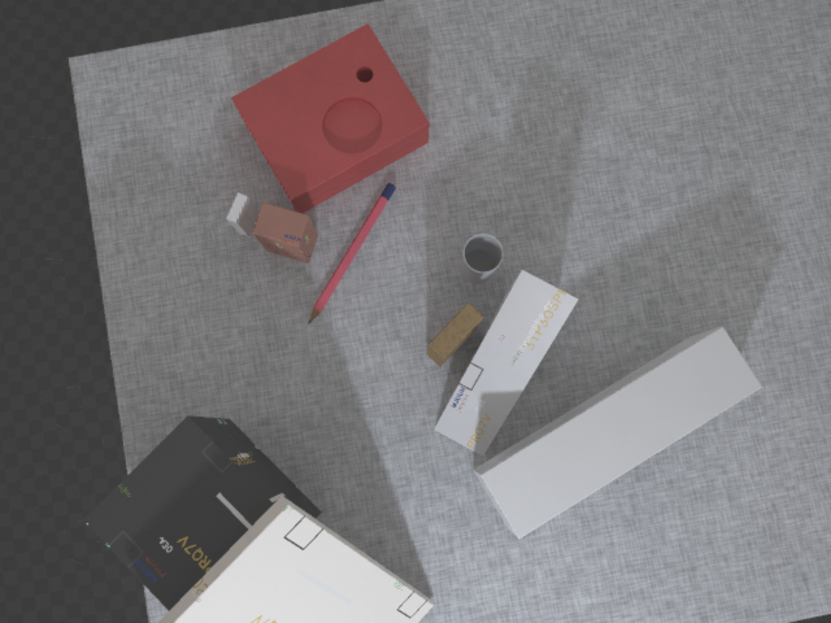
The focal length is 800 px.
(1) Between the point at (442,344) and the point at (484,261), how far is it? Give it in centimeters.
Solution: 11.7
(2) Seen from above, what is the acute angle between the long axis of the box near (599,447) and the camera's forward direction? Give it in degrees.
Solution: 58
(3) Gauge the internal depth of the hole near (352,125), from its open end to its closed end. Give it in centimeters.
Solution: 0.7
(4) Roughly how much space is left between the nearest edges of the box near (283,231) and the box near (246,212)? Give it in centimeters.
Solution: 1.7
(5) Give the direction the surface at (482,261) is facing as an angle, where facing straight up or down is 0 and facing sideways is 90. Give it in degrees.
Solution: 1
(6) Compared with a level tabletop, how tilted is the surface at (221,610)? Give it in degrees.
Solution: 49
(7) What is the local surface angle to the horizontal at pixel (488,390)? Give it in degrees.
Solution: 37
